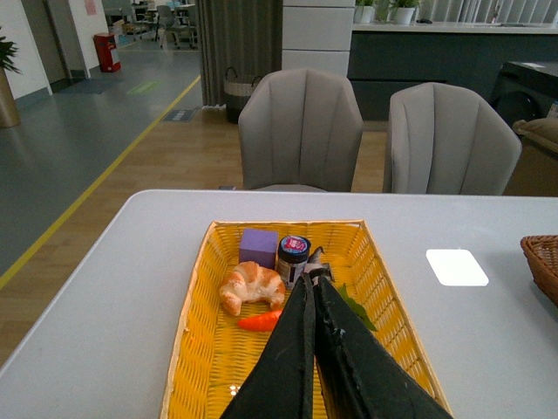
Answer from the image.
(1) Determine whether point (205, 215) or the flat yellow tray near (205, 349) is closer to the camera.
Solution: It's the flat yellow tray near (205, 349).
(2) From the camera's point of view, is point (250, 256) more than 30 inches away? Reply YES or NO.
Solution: NO
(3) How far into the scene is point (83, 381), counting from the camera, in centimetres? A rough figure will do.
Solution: The depth is 43 centimetres.
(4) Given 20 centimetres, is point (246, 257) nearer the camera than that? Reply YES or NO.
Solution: NO
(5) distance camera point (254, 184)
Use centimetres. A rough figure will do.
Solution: 135 centimetres, roughly.
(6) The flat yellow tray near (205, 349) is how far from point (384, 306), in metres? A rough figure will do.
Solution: I get 0.25 metres.
